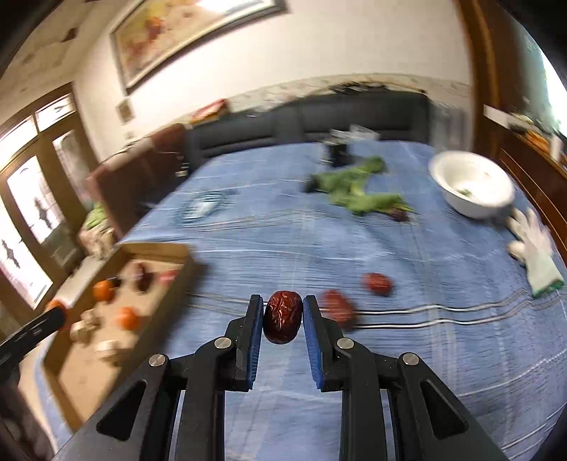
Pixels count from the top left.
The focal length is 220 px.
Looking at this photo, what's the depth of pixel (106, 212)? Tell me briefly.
46.0in, roughly.
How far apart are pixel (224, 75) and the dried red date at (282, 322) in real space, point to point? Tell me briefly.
Around 70.9in.
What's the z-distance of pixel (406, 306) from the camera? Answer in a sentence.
Its depth is about 7.0in.
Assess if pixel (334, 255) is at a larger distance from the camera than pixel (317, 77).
No
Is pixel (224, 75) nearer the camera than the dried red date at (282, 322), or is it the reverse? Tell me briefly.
Going with the dried red date at (282, 322).
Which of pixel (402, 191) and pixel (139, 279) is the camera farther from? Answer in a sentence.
That's pixel (402, 191).
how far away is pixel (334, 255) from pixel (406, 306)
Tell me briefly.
About 4.1in.
